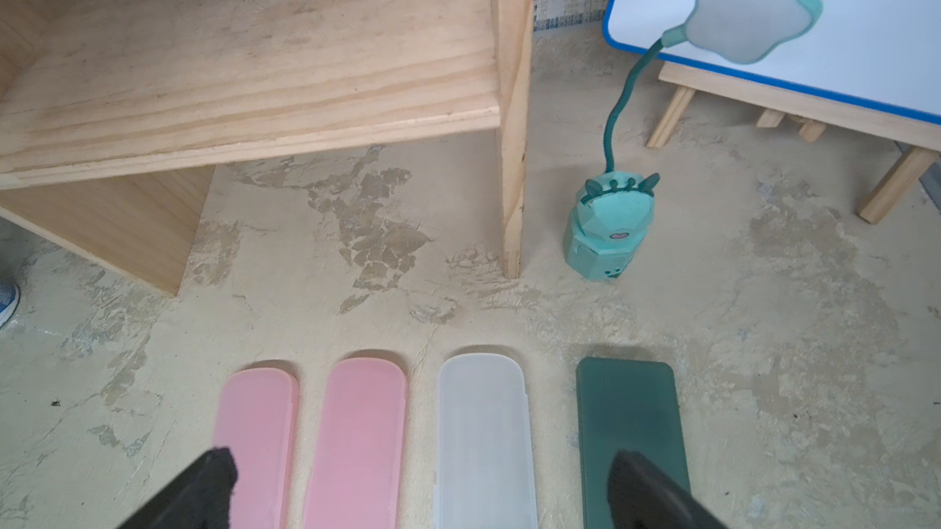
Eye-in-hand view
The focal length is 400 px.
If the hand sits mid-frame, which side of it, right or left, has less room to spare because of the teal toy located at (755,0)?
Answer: right
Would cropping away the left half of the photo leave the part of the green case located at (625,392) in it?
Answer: yes
